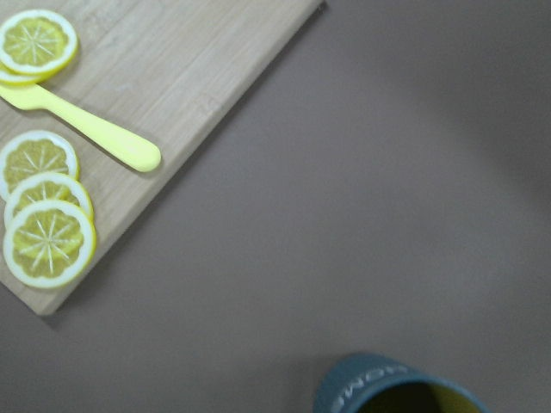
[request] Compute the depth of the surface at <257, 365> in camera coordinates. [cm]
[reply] roughly 27.6 centimeters
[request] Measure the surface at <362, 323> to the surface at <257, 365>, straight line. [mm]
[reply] roughly 79 millimeters
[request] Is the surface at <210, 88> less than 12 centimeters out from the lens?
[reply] nope
